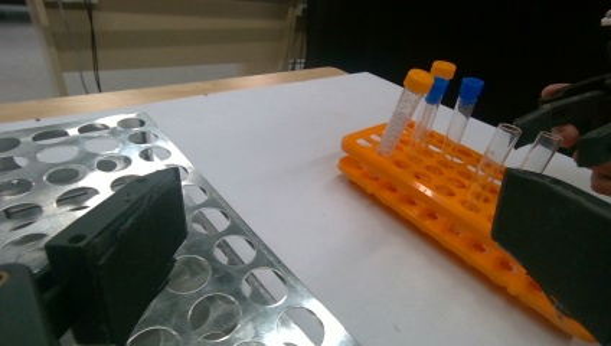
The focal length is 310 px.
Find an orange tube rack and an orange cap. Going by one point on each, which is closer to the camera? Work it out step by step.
Orange tube rack: at (418, 183), depth ≈ 26.5 cm
Orange cap: at (418, 80), depth ≈ 23.9 cm
Depths: 23.9 < 26.5
Closer: orange cap
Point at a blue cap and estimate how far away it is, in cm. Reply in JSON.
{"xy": [440, 84], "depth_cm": 25.1}
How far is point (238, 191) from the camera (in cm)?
29.3
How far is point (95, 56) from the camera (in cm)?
132.5
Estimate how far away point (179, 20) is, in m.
1.46
